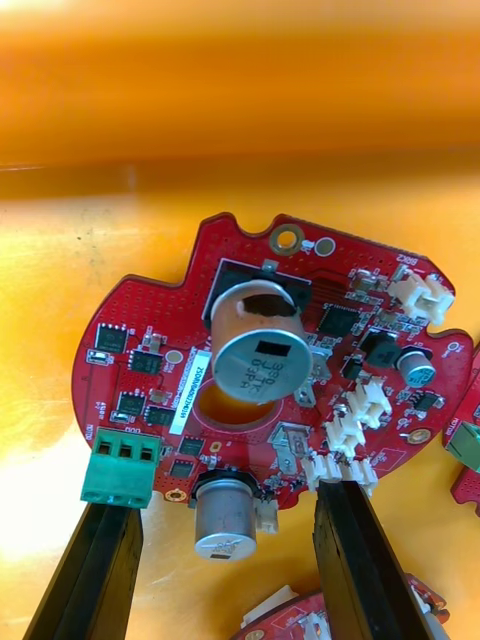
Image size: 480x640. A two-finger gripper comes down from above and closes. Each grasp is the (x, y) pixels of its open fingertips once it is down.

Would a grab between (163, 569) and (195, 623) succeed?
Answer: No

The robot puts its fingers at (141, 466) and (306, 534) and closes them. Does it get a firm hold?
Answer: No

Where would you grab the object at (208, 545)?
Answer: [[198, 558], [273, 435]]

